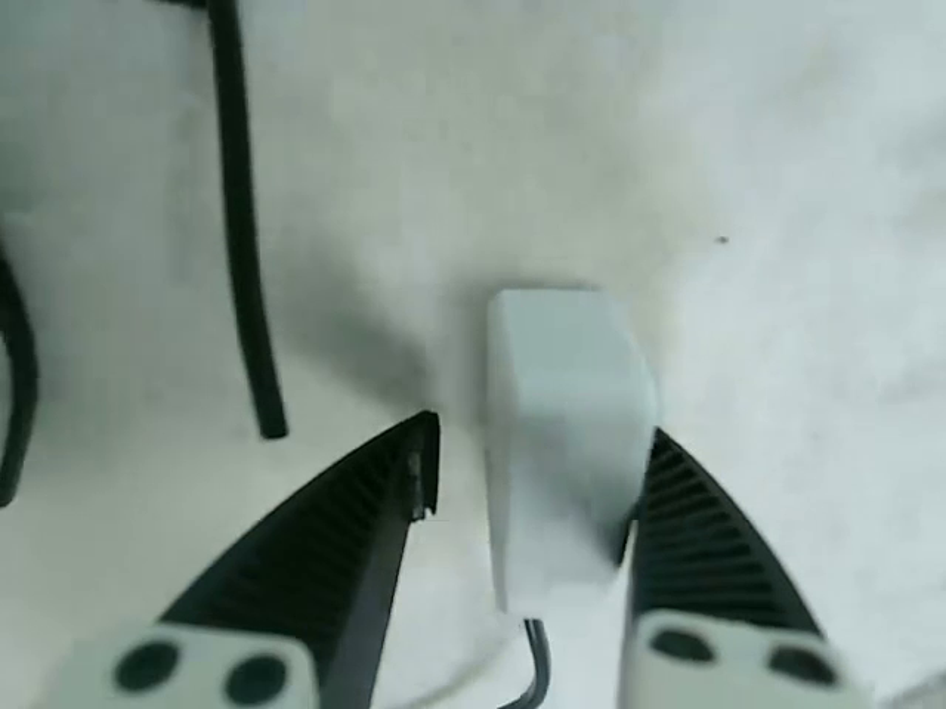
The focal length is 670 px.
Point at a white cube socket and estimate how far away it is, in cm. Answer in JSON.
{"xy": [572, 392], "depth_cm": 9.7}
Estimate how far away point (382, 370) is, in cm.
12.8
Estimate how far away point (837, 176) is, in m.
0.10
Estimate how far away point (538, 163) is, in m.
0.11
